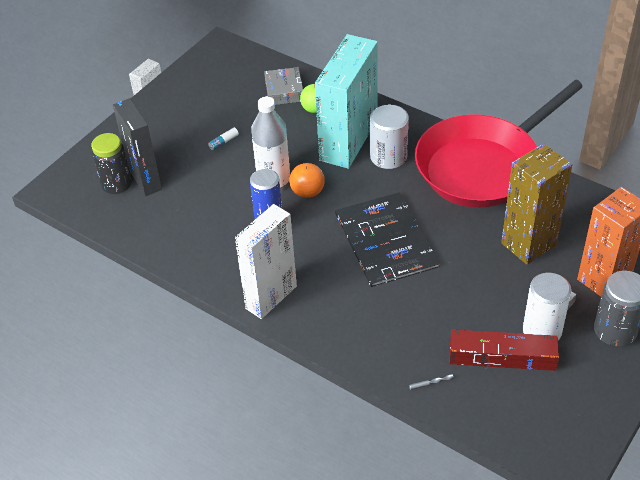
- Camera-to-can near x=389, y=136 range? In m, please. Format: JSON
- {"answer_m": 1.99}
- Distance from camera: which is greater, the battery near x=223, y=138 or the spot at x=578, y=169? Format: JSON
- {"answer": "spot at x=578, y=169"}
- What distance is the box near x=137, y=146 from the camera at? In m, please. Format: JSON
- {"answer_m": 1.94}
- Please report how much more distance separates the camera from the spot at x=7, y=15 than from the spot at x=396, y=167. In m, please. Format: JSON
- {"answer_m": 1.91}
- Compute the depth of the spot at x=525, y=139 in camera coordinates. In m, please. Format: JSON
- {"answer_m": 2.05}
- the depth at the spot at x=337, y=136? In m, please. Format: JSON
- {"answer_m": 2.01}
